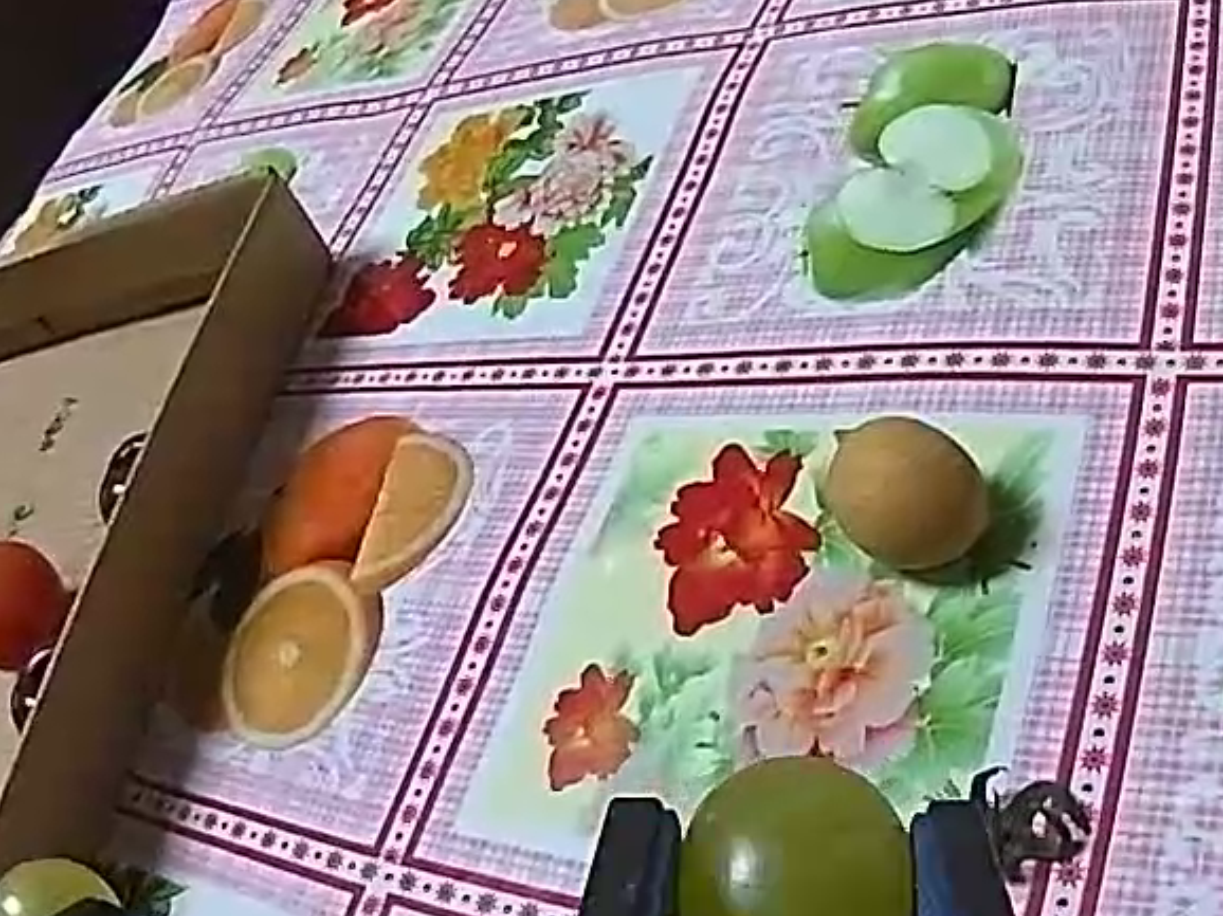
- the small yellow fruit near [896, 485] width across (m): 0.028
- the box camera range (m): 0.382
